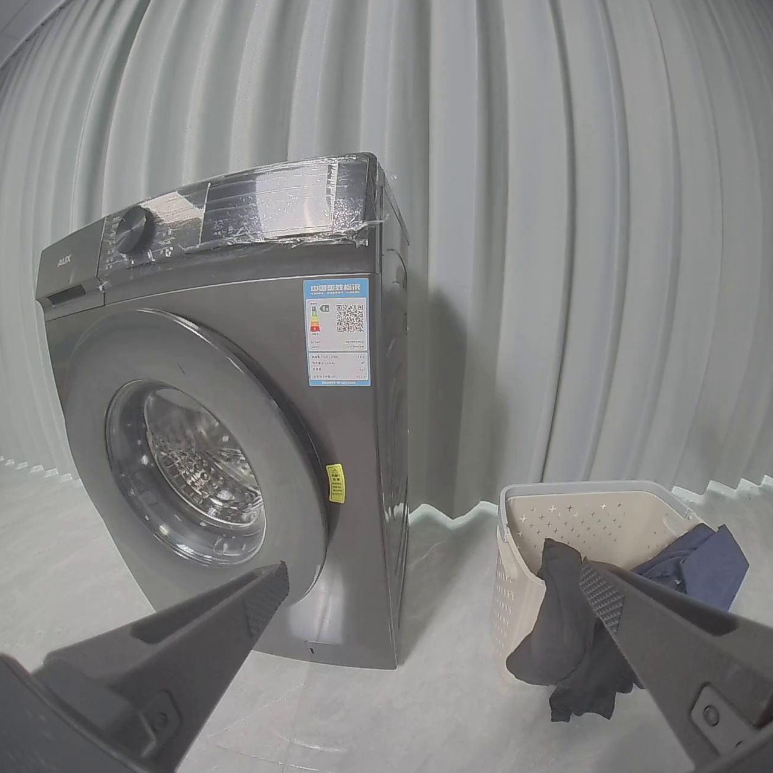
Question: Looking at this picture, how long is the label?
Answer: 4.3 inches

Question: For the small yellow tag and the label, which is farther from the camera?
Answer: the small yellow tag

